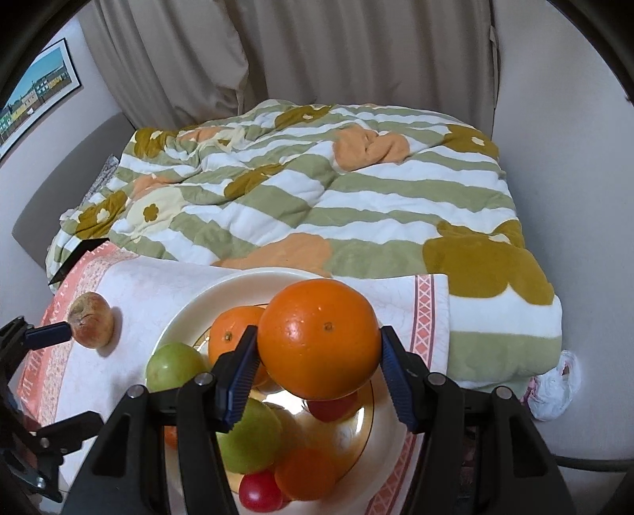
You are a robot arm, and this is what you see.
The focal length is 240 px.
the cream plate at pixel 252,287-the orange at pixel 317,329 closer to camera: The orange
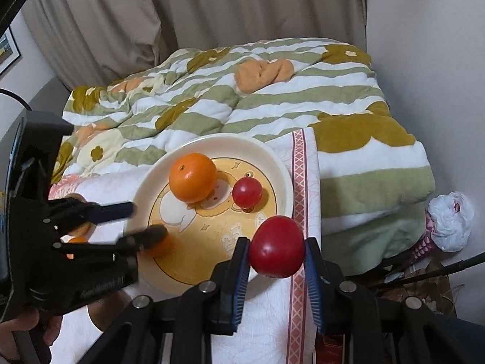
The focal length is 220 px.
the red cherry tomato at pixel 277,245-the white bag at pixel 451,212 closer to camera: The red cherry tomato
